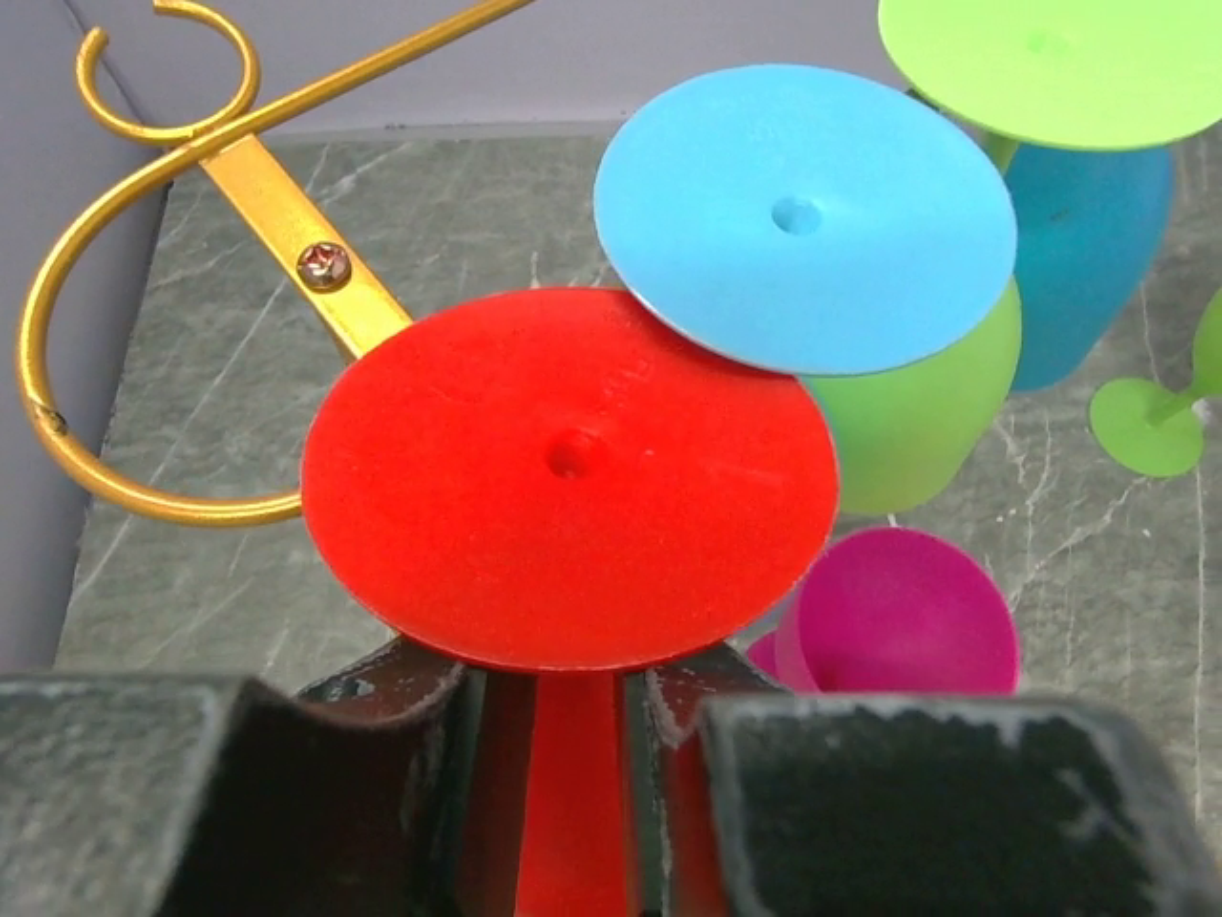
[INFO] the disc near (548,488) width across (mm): 76
